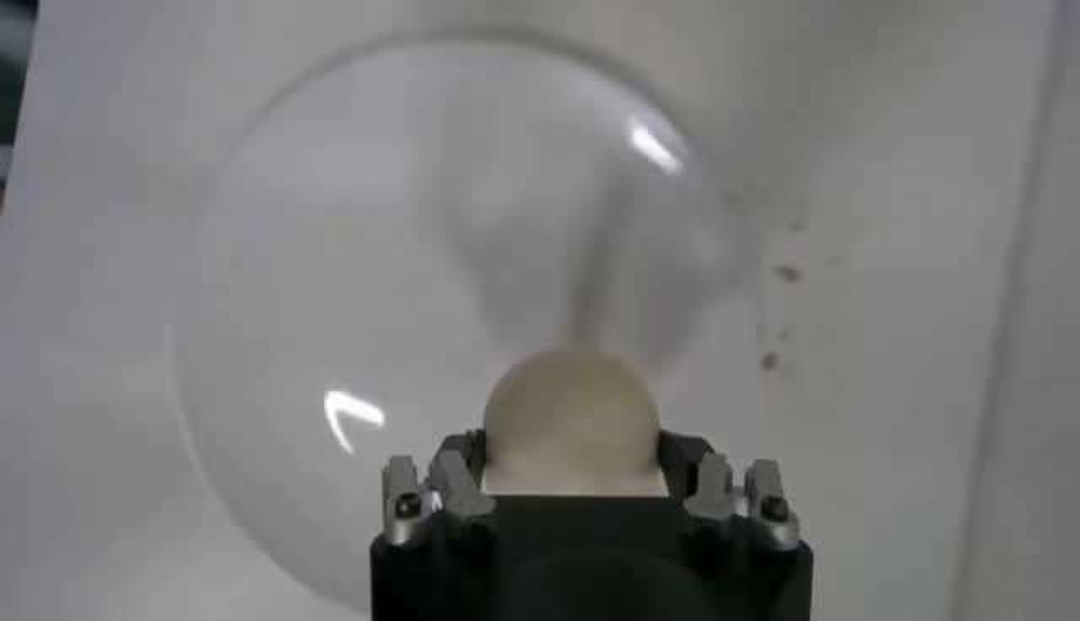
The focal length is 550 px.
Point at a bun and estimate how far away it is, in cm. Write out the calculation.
Location: (571, 417)
Endpoints: (483, 421), (658, 421)
Size in the image = 658 - 483 = 175 px
Actual size: about 7.4 cm
Depth = focal length * actual size / size in the image = 550 * 7.4 / 175 = 23.3 cm
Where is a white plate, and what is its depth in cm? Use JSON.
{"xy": [340, 302], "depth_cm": 31.3}
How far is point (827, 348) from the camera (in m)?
0.351
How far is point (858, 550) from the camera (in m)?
0.358
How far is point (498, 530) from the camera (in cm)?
14.9
